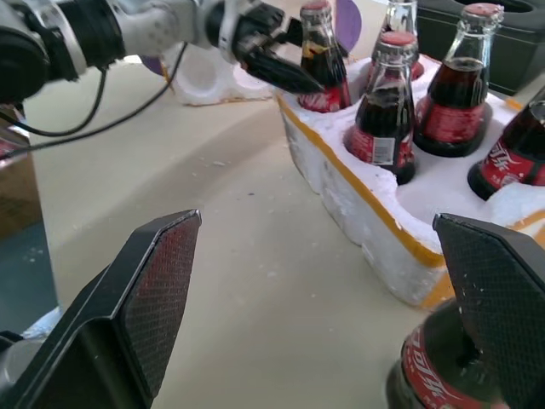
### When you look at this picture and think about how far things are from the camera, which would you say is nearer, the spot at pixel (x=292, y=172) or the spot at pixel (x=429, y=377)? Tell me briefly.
Looks like the spot at pixel (x=429, y=377).

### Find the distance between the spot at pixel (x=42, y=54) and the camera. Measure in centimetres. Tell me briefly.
About 25.3 centimetres from the camera.

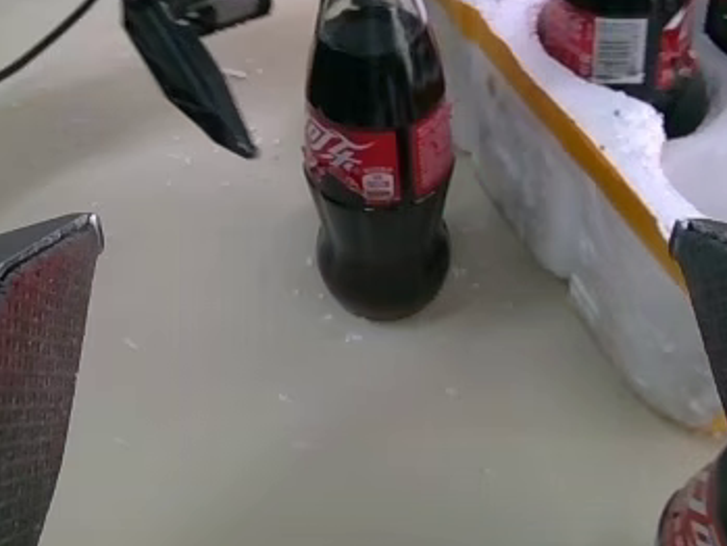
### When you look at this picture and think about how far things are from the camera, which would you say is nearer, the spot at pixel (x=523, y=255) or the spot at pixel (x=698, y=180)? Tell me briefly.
Looks like the spot at pixel (x=698, y=180).

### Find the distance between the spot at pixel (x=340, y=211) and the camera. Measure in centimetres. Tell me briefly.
About 29.5 centimetres from the camera.

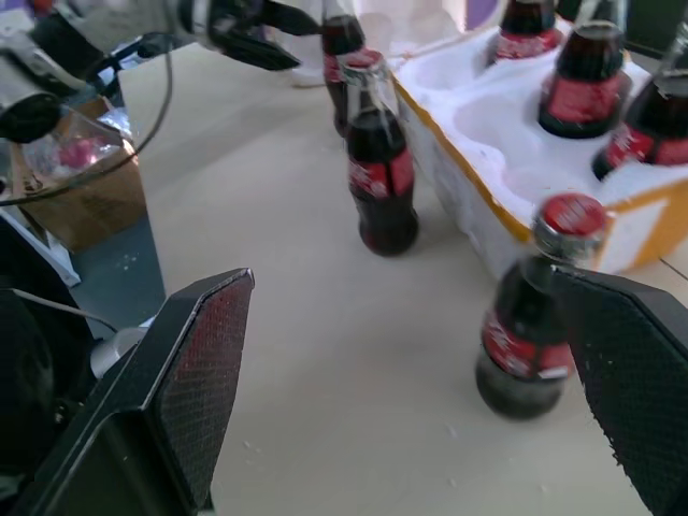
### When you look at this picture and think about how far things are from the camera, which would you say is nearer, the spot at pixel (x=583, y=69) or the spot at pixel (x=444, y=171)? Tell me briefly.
Looks like the spot at pixel (x=583, y=69).

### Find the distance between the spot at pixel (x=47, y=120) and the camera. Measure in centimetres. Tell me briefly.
About 43.1 centimetres from the camera.

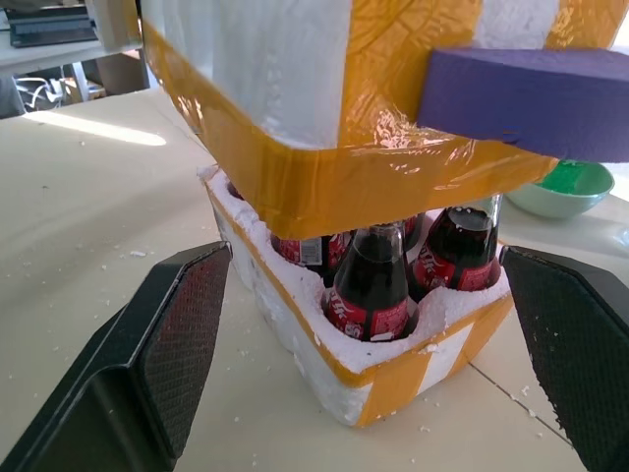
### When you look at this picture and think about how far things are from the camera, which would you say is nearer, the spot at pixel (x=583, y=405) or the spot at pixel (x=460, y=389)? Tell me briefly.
Looks like the spot at pixel (x=583, y=405).

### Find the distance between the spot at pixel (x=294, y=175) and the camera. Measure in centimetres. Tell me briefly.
About 10.9 centimetres from the camera.

